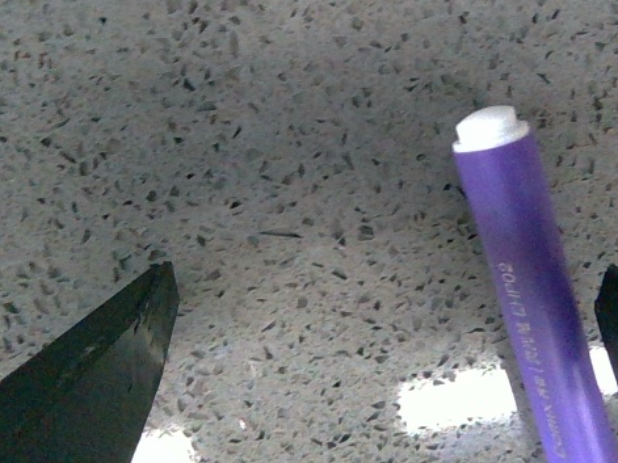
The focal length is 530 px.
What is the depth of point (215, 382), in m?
0.110
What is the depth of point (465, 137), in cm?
10.1
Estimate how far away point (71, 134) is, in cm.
10.2
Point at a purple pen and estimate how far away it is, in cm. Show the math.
Pixel: (497, 159)
Endpoints: (501, 310), (571, 291)
Span in the image = √((571 − 501)² + (310 − 291)²) = 73 px
Real span ≈ 1.4 cm
Depth = focal length × real span / span in the image = 530 × 1.4 / 73 = 10.2 cm
